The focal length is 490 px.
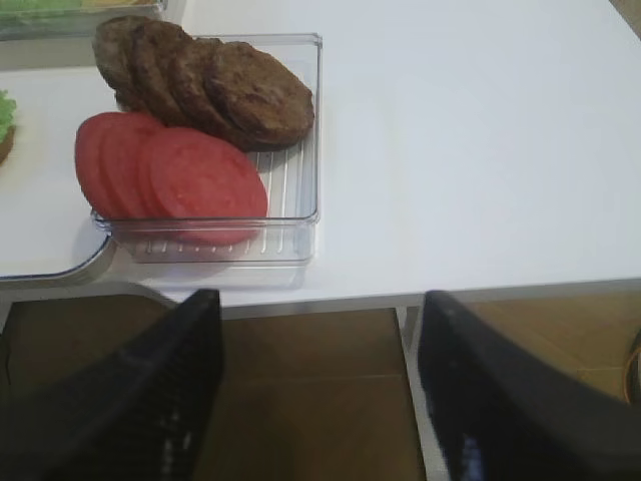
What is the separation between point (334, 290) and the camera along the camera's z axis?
31.1cm

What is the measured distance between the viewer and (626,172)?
1.194 ft

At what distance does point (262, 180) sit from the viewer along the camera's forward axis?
0.366 m

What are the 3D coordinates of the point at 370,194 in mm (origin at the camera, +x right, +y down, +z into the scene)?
(34, -22, 357)

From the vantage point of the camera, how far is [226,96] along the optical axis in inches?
13.34

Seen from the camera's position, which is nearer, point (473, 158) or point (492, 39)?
point (473, 158)

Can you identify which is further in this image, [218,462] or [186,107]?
[218,462]

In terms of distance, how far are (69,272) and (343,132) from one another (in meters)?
0.222

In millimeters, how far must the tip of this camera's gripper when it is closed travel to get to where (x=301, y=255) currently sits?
204

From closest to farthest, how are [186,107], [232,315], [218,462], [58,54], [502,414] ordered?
[502,414], [232,315], [186,107], [58,54], [218,462]

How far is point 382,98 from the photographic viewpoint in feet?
1.382

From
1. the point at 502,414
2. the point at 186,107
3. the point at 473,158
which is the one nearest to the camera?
the point at 502,414

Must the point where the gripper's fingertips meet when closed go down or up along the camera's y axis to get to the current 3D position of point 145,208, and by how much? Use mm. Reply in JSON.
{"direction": "up", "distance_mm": 35}

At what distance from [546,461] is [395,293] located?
24.8 centimetres

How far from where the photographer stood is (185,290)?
0.312 metres

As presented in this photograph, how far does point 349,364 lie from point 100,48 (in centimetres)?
93.9

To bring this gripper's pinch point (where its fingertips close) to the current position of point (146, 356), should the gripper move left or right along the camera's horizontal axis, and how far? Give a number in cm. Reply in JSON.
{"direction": "left", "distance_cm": 3.0}

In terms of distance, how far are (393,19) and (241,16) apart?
15.4cm

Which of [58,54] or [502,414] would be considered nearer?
[502,414]

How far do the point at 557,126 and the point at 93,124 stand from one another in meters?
0.341

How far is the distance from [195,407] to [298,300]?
201mm

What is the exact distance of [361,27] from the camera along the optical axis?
0.487 m

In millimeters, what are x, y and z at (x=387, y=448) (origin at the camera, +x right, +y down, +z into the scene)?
(132, 461, 1017)

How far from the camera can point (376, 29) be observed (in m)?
0.484

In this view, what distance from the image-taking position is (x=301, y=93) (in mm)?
394

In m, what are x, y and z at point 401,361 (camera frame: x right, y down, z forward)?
(0.178, 0.312, 1.124)

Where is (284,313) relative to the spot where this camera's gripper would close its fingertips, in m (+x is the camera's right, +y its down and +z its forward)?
(-0.024, 0.031, 0.190)
